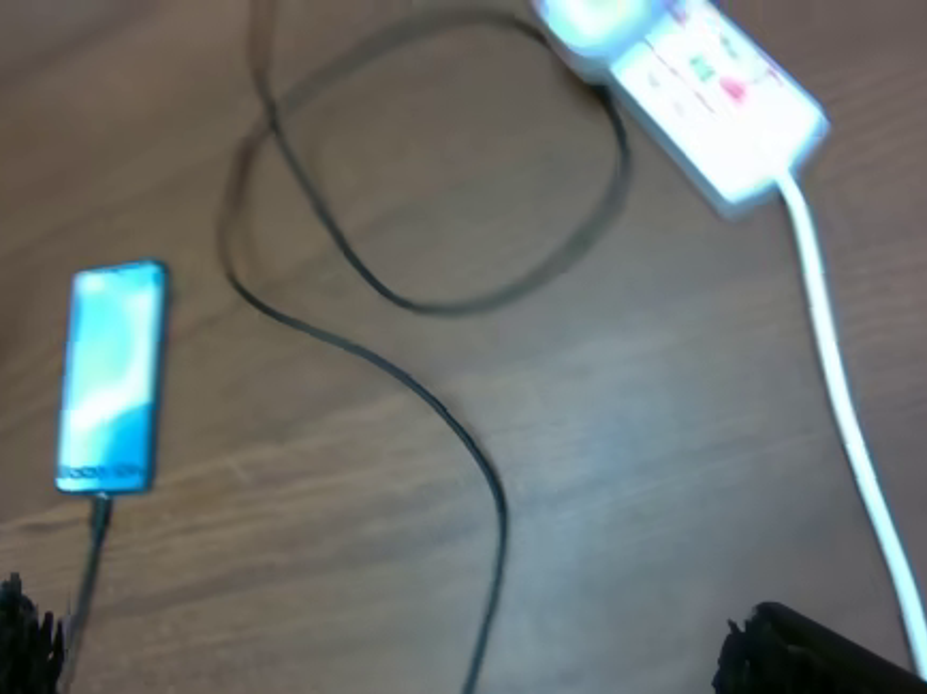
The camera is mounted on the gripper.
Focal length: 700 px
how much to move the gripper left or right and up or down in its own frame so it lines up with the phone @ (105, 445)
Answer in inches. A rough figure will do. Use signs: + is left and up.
[8, -6]
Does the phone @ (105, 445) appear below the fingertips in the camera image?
no
